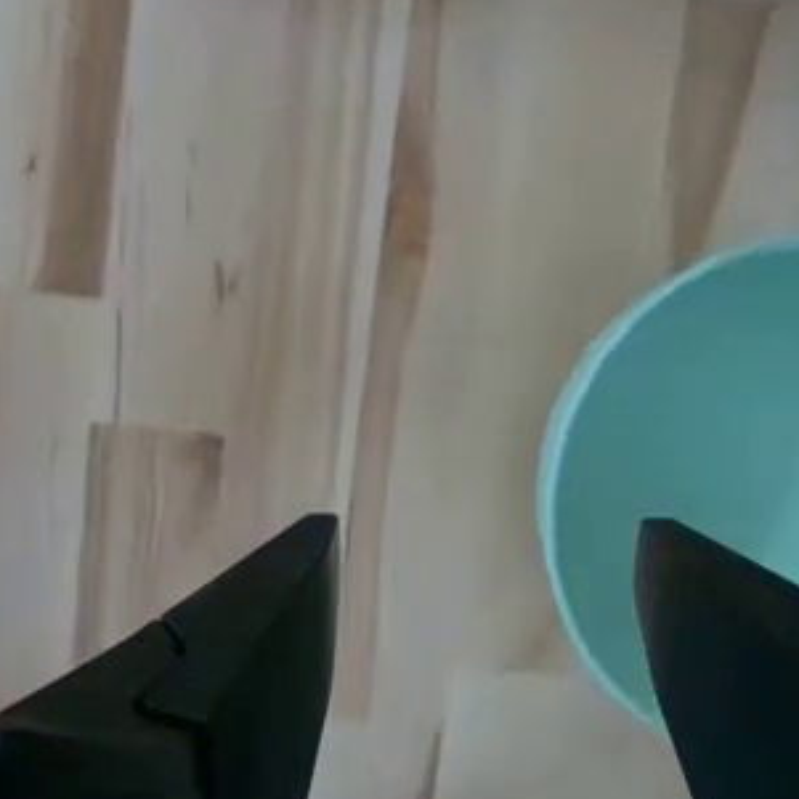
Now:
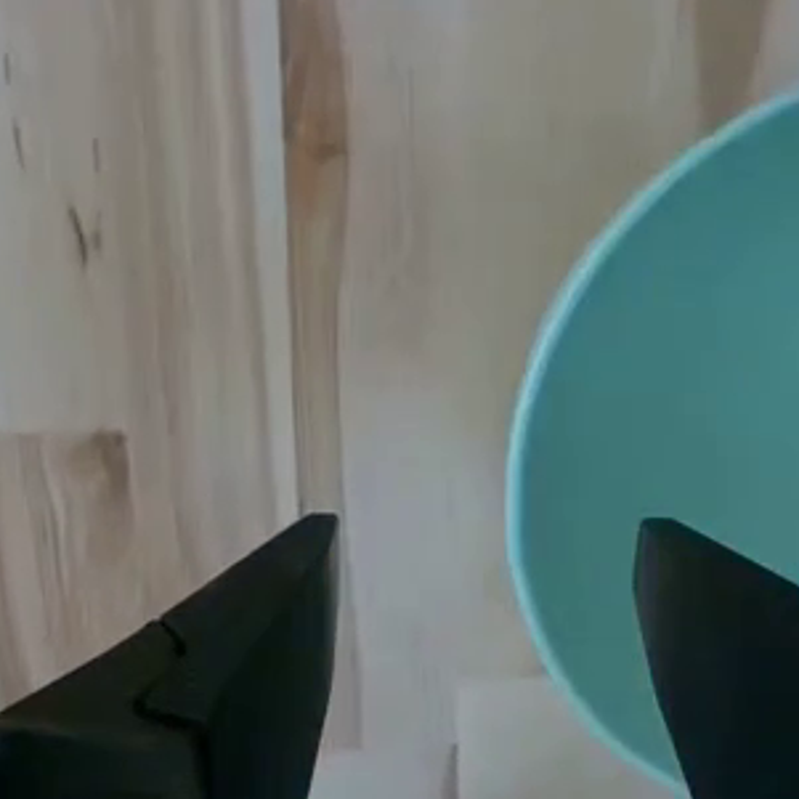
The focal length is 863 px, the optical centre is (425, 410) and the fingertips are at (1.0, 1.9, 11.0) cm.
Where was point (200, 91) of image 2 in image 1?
[328, 191]
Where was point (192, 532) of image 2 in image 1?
[263, 522]
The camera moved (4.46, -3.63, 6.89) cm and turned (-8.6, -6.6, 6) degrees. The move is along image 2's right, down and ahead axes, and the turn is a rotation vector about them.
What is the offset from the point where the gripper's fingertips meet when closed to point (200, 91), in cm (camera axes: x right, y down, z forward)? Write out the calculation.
Same point in image 1: (328, 191)
Lens distortion: small
Corrected for the turn = (328, 191) rotated by (8.6, 6.6, -6) degrees = (395, 56)
Shift in x = 395 − 200 = 195 px
Pixels from centre = 395 − 425 = -30 px
Depth = (focal length × move right − pixels from centre × move ahead) / shift = (863 × 4.46 − (-30) × 6.89) / 195 = (3848.98 − (-206.7)) / 195 = 4055.68 / 195 = 20.8 cm
Right of the camera = (x − centre x) × depth / focal length = (200 − 425) × 20.8 / 863 = -5.4 cm
Down from the camera = (y − centre y) × depth / focal length = (91 − 410) × 20.8 / 863 = -7.7 cm
From the fingertips = (right, down, depth) − fingertips = (-5.4, -7.7, 20.8) − (1.0, 1.9, 11.0) = (-6.4, -9.6, 9.8) cm
Would closing now pinch that exact spot? no
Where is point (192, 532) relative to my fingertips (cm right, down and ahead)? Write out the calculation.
Same point in image 1: (263, 522)
Lens distortion: small
Corrected for the turn = (263, 522) rotated by (8.6, 6.6, -6) degrees = (371, 402)
Shift in x = 371 − 192 = 179 px
Pixels from centre = 371 − 425 = -54 px
Depth = (focal length × move right − pixels from centre × move ahead) / shift = (863 × 4.46 − (-54) × 6.89) / 179 = (3848.98 − (-372.06)) / 179 = 4221.04 / 179 = 23.6 cm
Right of the camera = (x − centre x) × depth / focal length = (192 − 425) × 23.6 / 863 = -6.4 cm
Down from the camera = (y − centre y) × depth / focal length = (532 − 410) × 23.6 / 863 = 3.3 cm
From the fingertips = (right, down, depth) − fingertips = (-6.4, 3.3, 23.6) − (1.0, 1.9, 11.0) = (-7.4, 1.4, 12.6) cm
Would closing now pinch that exact spot? no
